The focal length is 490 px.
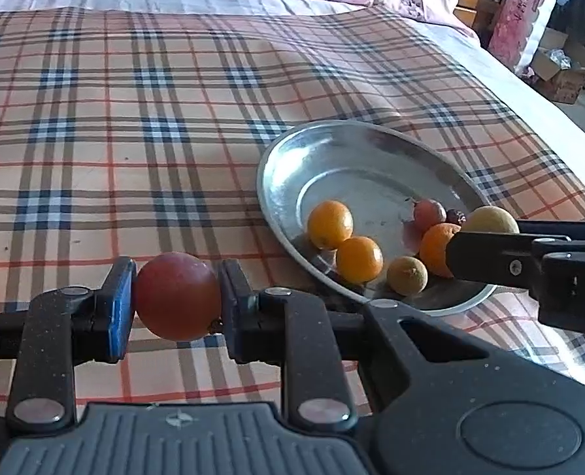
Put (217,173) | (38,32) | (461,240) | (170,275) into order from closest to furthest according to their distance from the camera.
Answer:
(170,275) → (461,240) → (217,173) → (38,32)

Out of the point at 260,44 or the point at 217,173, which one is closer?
the point at 217,173

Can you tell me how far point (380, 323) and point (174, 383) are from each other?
18.4cm

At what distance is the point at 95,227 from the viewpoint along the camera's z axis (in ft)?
1.022

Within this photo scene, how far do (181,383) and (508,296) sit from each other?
25.3cm

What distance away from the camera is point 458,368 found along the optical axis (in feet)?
0.250

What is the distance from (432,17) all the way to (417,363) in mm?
1141

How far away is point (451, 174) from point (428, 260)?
4.39 inches

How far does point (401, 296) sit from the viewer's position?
341 millimetres

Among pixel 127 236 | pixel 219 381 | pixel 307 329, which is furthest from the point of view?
pixel 127 236

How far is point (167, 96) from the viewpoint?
453mm

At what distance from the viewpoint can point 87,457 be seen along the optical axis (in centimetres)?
5.3

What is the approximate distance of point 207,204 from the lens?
0.359 meters

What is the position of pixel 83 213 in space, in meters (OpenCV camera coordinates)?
(-0.145, -0.014, 0.317)

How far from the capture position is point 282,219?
36.0cm

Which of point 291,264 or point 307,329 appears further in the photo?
point 291,264

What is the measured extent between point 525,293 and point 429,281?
3.78 inches

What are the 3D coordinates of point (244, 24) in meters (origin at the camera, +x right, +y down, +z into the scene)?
(-0.059, -0.287, 0.613)

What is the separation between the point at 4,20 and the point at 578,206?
27.95 inches

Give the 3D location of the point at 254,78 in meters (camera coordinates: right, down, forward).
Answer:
(-0.039, -0.173, 0.510)

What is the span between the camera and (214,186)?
0.374m

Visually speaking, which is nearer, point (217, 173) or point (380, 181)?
point (217, 173)

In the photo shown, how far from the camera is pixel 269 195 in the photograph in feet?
1.163
